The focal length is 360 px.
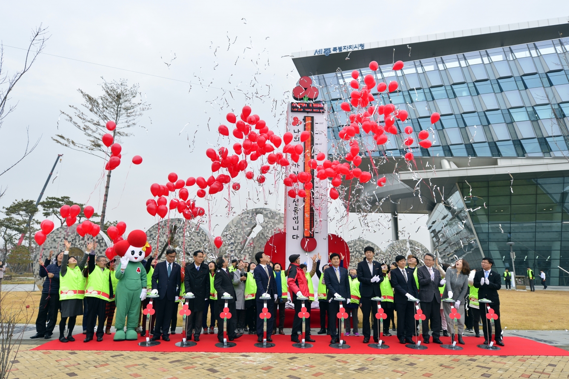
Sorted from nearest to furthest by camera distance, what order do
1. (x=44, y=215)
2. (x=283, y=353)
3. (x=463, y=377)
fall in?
(x=463, y=377), (x=283, y=353), (x=44, y=215)

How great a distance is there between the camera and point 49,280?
6617mm

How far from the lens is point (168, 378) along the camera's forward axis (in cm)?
438

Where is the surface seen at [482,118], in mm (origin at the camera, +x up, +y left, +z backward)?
(4507, -12652, -22891)

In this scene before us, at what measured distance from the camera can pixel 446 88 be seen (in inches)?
926

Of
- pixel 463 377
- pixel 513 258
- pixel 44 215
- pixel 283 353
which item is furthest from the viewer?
pixel 44 215

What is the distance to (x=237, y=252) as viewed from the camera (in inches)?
523

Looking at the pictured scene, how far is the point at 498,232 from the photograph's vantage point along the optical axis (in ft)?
73.7

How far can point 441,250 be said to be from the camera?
1064 inches

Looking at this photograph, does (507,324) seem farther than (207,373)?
Yes

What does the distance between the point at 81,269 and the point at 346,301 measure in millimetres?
4984

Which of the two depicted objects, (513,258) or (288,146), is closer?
(288,146)

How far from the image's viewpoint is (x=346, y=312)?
7.29 metres

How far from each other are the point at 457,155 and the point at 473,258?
691cm

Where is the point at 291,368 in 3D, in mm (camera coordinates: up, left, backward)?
(-2438, -98, -4883)

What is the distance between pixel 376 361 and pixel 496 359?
191 centimetres

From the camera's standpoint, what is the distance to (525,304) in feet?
41.3

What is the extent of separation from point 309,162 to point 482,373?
6.15 m

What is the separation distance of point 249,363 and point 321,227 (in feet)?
17.1

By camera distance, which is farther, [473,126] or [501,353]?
[473,126]

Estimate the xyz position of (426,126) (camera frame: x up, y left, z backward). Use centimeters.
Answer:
(415, -941, -2381)

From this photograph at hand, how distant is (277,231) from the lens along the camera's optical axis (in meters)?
13.2

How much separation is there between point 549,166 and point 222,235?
1791 cm
